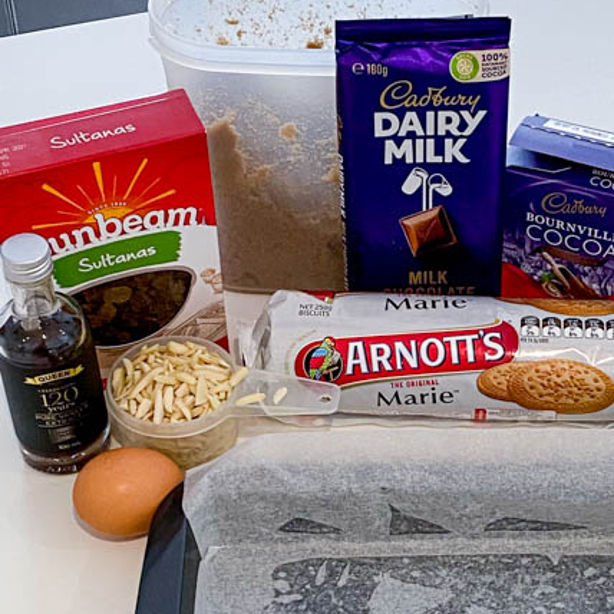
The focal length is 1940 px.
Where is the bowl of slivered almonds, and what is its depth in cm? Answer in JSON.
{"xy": [175, 399], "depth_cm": 99.2}
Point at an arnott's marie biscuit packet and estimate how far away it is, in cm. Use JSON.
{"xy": [469, 356], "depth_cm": 101.3}
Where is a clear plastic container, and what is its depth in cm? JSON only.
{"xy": [281, 95], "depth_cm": 99.9}
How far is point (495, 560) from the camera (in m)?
0.980
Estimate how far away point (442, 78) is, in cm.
96.8
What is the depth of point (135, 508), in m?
0.964
